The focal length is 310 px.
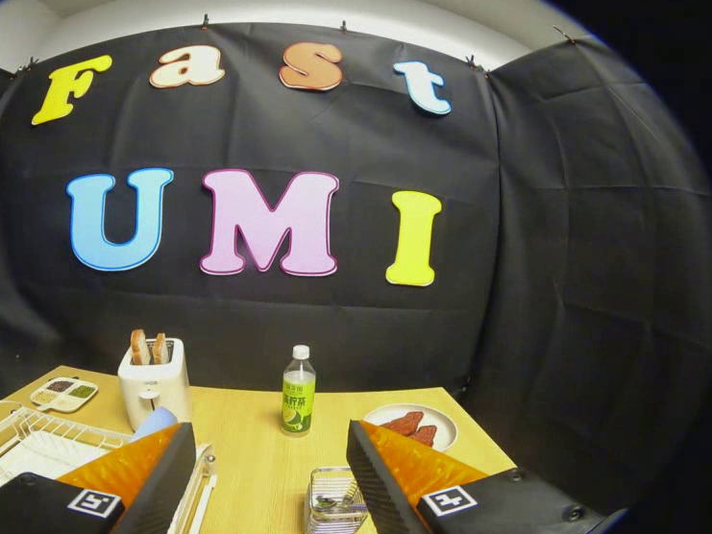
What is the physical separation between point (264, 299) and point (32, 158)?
908mm

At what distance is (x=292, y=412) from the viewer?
0.510 m

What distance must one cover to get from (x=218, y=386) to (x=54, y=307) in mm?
561

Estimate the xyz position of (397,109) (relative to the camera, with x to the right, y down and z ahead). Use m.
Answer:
(0.161, -0.563, 0.873)

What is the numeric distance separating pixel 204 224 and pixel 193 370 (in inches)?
17.60

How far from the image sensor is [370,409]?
2.165ft

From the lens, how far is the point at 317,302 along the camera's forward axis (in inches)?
31.70

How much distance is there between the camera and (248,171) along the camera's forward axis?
0.737m

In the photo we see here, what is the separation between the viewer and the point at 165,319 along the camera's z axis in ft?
2.238

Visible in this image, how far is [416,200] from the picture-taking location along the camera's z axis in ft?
2.926

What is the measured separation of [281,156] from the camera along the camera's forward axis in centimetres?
76.3

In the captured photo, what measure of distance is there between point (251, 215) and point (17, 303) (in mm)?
810

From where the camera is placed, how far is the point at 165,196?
66.7 cm

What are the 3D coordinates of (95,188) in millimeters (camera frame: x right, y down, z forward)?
(-658, -269, 596)

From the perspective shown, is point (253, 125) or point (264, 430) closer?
point (264, 430)

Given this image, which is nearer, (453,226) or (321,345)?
(321,345)

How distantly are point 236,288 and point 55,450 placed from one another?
0.607 metres

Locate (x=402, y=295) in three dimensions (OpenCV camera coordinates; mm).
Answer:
(133, 89, 886)

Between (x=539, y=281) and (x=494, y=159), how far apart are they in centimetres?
49.5

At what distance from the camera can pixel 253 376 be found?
0.760 m

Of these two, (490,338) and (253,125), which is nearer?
(253,125)
